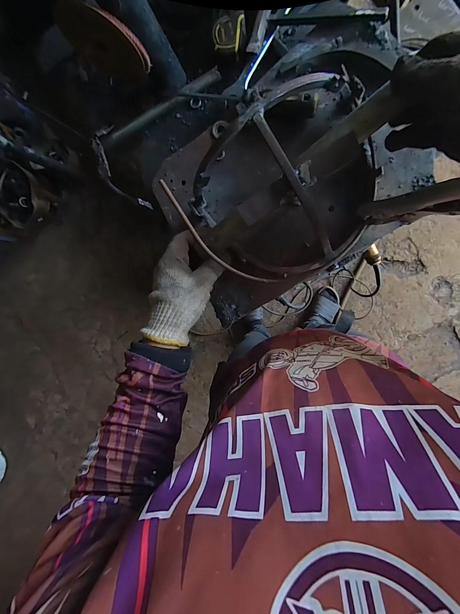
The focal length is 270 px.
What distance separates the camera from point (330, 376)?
0.813 feet

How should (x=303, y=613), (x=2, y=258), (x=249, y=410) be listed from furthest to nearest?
1. (x=2, y=258)
2. (x=249, y=410)
3. (x=303, y=613)

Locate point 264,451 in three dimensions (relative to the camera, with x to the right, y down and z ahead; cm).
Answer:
(2.8, 11.3, 22.0)

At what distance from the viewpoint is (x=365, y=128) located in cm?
27.3

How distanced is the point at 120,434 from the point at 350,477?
22.9 cm

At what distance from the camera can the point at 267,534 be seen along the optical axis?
170 mm

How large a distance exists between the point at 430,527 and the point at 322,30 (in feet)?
1.789

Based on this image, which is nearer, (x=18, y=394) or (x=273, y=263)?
(x=273, y=263)

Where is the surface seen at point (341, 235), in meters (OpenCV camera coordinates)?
(0.153, -0.099, 0.362)

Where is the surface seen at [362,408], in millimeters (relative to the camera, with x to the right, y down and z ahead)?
(106, 80, 218)

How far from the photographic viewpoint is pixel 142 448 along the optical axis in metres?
0.302

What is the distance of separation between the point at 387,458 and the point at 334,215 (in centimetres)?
29.8

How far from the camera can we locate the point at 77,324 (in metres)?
1.389

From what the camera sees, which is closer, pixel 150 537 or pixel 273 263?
pixel 150 537

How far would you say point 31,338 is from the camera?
149.8 centimetres

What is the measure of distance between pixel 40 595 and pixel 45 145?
5.419 ft

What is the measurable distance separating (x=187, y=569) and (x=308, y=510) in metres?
0.076

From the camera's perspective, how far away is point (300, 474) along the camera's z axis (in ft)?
0.641

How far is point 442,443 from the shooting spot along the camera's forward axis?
18.1cm

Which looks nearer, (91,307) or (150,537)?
(150,537)

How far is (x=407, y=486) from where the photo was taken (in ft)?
0.551

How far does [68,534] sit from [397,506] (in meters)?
0.260

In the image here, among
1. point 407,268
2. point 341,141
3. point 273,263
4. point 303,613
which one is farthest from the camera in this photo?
point 407,268
